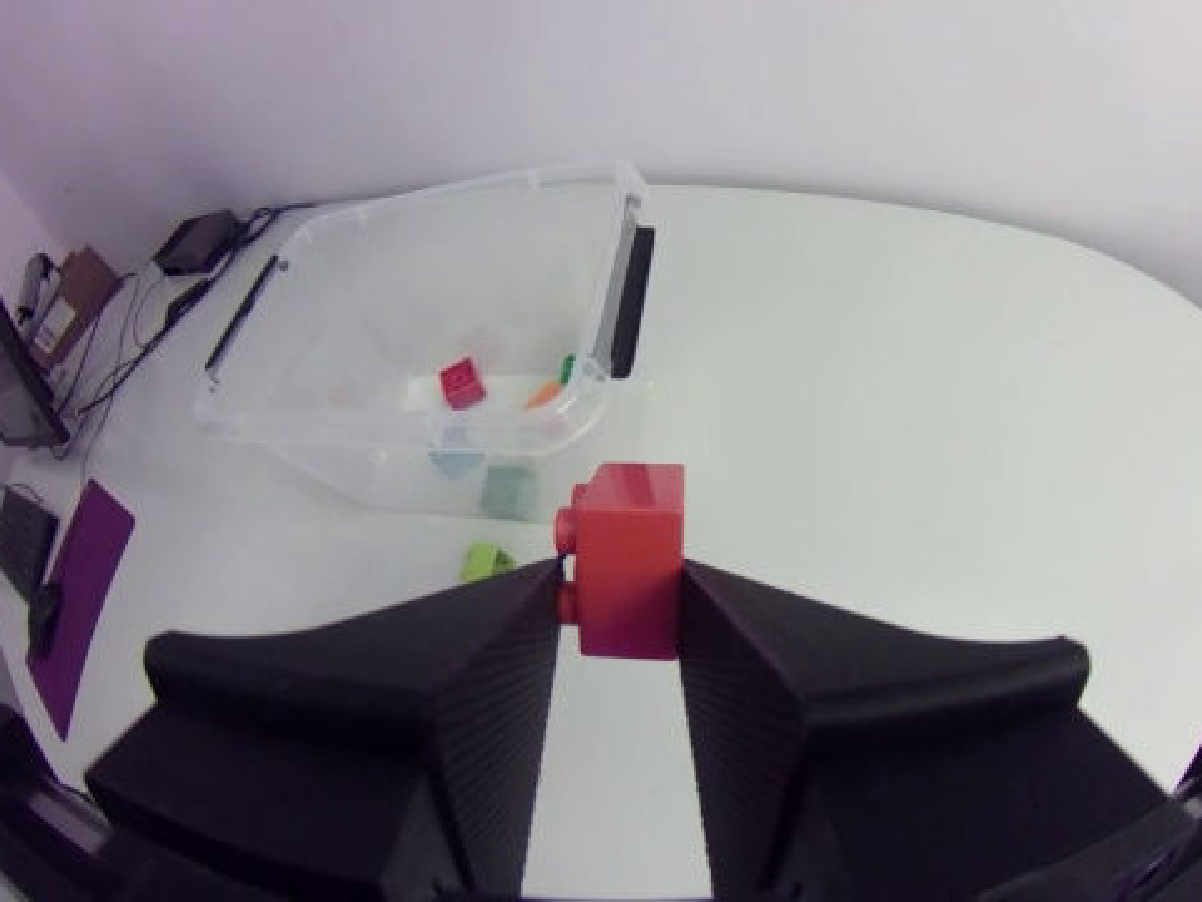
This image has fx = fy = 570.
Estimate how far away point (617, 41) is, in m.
0.456
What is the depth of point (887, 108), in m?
0.425
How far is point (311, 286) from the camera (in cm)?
39.0
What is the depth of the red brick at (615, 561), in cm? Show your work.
Real span ≈ 1.9 cm
Edge pixels: (574, 561), (682, 561)
Apparent span = 682 - 574 = 108 px
Distance = focal length · real span / apparent span = 570 · 1.9 / 108 = 10.0 cm
